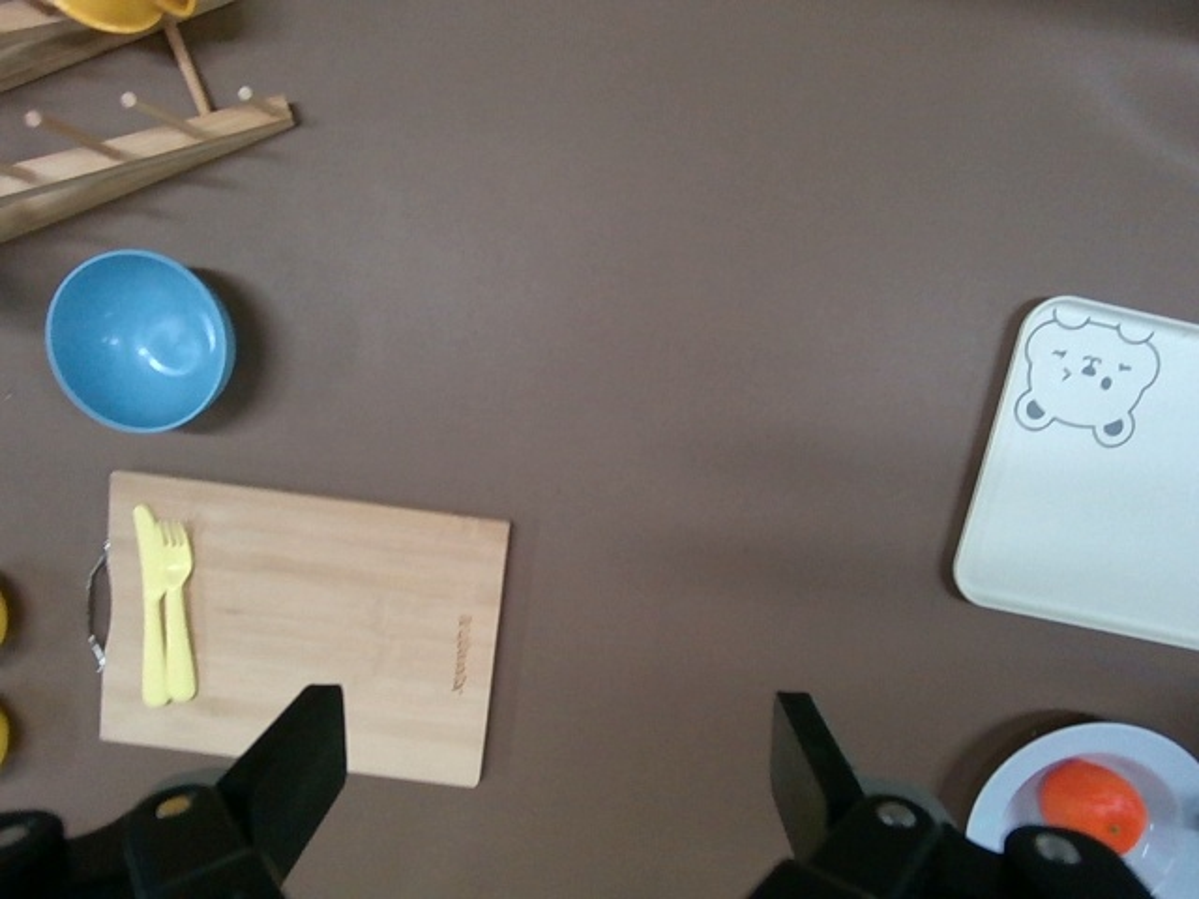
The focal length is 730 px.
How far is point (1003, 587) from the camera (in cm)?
61.9
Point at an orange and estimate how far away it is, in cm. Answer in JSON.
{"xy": [1083, 796], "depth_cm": 61.0}
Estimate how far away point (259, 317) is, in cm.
59.0
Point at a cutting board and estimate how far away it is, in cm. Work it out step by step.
Location: (364, 598)
Endpoints: (111, 605), (494, 655)
Span in the image = sqrt((494 - 111)**2 + (655 - 605)**2) = 386 px
Actual span ~ 32.6 cm
Distance = focal length * actual span / span in the image = 730 * 32.6 / 386 = 61.7 cm
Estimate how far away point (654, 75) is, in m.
0.568
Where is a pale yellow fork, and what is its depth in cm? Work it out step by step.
Location: (177, 547)
Endpoints: (175, 521), (183, 700)
Span in the image = sqrt((183 - 175)**2 + (700 - 521)**2) = 179 px
Actual span ~ 15.5 cm
Distance = focal length * actual span / span in the image = 730 * 15.5 / 179 = 63.2 cm
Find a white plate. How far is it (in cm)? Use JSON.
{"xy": [1138, 753], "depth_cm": 62.6}
